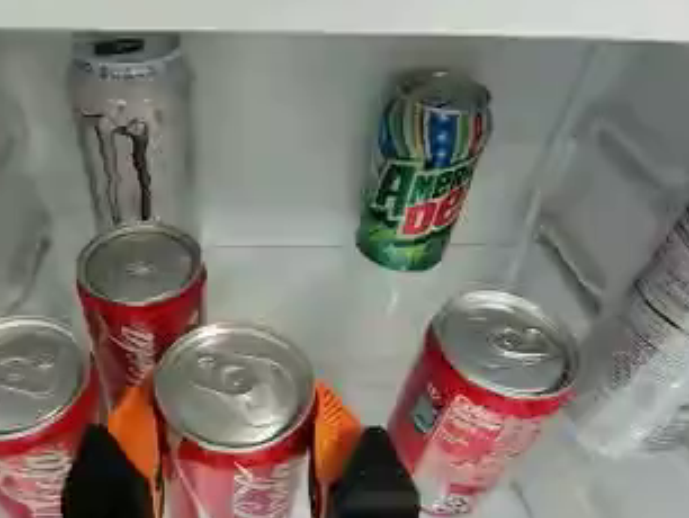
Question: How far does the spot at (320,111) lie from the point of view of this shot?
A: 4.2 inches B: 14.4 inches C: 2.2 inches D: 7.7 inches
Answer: B

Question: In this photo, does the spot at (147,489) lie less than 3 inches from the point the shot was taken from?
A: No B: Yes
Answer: A

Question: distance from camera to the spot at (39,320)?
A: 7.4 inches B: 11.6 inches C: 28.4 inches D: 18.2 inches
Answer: A

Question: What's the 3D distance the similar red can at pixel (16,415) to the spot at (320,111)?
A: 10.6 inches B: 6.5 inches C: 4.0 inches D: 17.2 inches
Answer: A

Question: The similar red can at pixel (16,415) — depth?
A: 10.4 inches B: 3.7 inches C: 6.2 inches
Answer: C

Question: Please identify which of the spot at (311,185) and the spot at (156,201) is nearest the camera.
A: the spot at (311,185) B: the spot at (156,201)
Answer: B

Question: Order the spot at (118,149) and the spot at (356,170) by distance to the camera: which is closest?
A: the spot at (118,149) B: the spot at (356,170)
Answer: A

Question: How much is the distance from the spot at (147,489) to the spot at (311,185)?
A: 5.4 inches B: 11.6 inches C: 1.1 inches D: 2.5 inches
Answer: B

